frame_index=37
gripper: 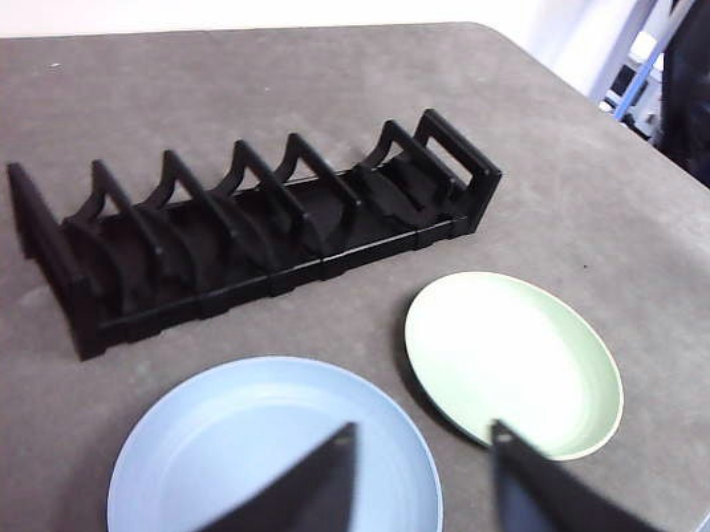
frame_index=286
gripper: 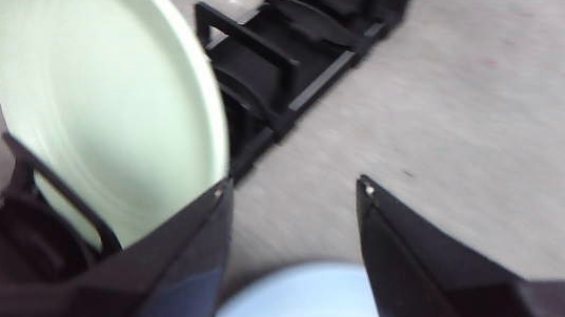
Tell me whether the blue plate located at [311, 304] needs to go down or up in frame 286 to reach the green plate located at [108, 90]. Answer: up
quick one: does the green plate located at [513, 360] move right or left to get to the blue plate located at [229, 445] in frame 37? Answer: left
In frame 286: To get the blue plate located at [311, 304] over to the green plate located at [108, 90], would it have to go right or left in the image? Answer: left
